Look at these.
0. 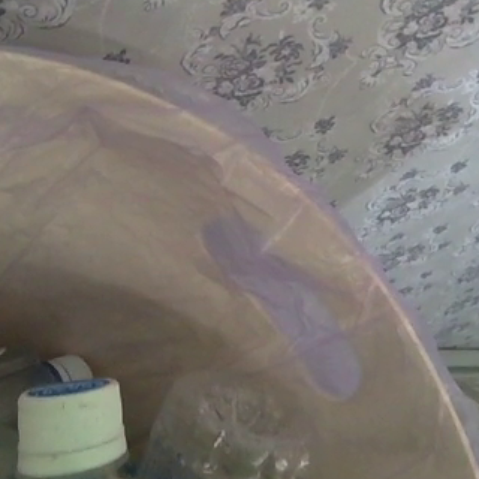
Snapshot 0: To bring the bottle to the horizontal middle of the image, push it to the right.
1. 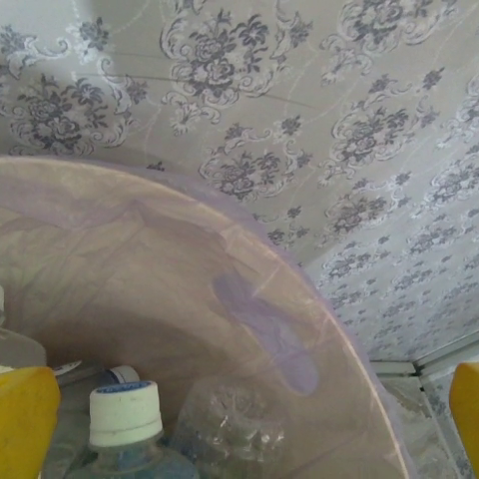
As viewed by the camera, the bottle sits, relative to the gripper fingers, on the left.
